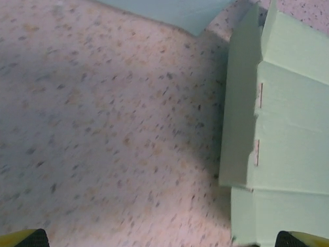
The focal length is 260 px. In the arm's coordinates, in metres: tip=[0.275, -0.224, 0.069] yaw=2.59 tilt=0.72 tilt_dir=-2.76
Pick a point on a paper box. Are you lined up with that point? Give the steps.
Paper box: at (308, 144)
Spot straight below the gripper: (115, 218)
Offset right in the image ≈ 0.173 m
Offset up in the image ≈ 0.051 m
Image right, in the arm's axes = (cos(yaw), sin(yaw)) = (cos(2.59), sin(2.59)) = (-0.852, 0.524)
Image up, in the arm's axes = (-sin(yaw), cos(yaw)) = (-0.524, -0.852)
Move = offset right · image right + offset up · image up = 0.173 · (-0.852, 0.524) + 0.051 · (-0.524, -0.852) = (-0.174, 0.047) m
New position = tip + move = (0.275, -0.224) + (-0.174, 0.047) = (0.101, -0.177) m
Distance to move = √((-0.174)² + 0.047²) = 0.180 m
Lined up (within 0.02 m)? 0.180 ≥ 0.02, so no
